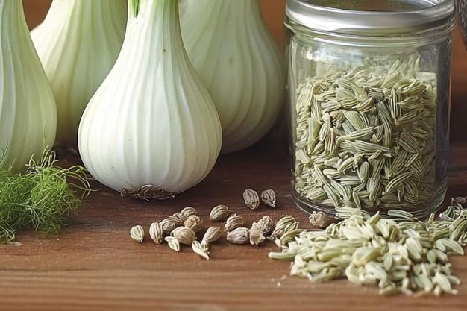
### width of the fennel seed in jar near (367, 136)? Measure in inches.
Somewhere near 2.7 in.

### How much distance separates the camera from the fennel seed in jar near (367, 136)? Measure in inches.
I'd estimate 26.7 in.

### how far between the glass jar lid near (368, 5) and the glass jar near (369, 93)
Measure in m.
Looks like 0.047 m.

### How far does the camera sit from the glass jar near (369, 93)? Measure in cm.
Roughly 68.0 cm from the viewpoint.

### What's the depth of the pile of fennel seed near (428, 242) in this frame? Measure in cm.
Maybe 65.3 cm.

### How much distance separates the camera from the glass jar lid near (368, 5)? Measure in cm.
Depth: 71.1 cm.

